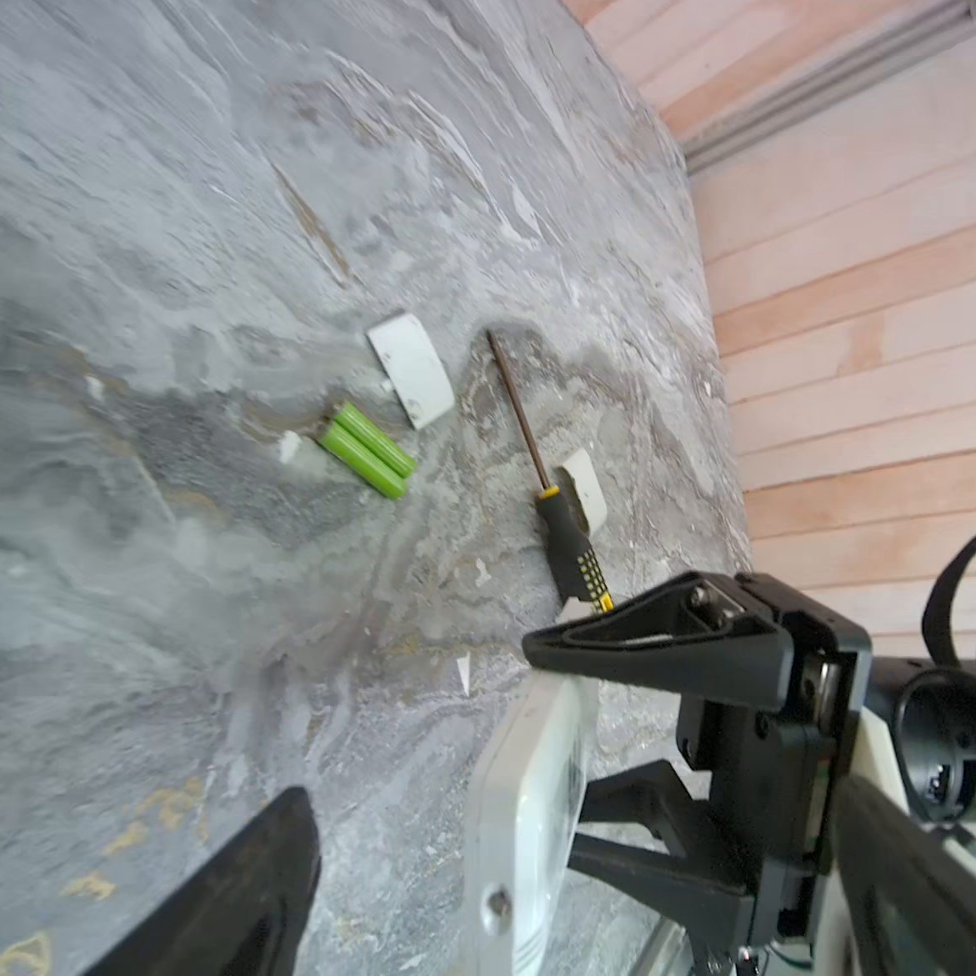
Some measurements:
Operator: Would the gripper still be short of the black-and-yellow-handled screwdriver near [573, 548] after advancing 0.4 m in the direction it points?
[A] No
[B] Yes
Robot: A
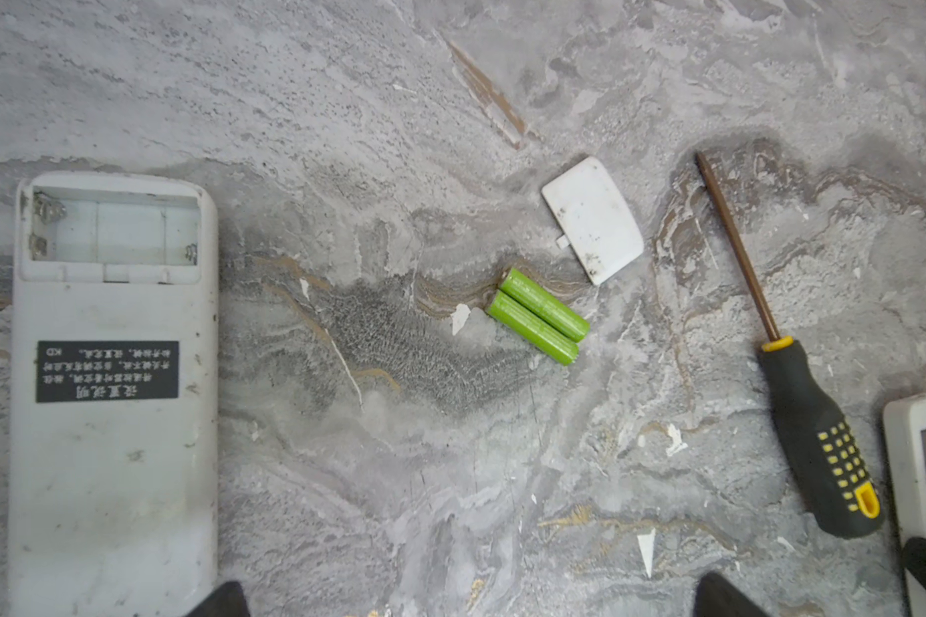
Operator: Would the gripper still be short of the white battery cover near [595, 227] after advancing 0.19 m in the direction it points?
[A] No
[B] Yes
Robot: A
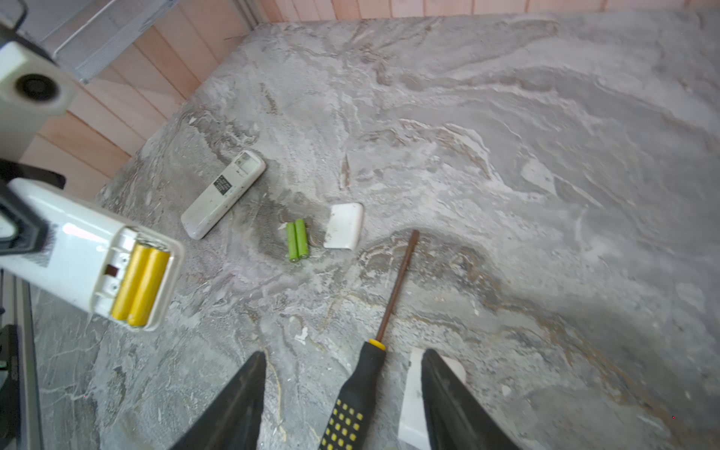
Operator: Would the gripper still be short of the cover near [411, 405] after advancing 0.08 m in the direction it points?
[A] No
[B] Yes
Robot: A
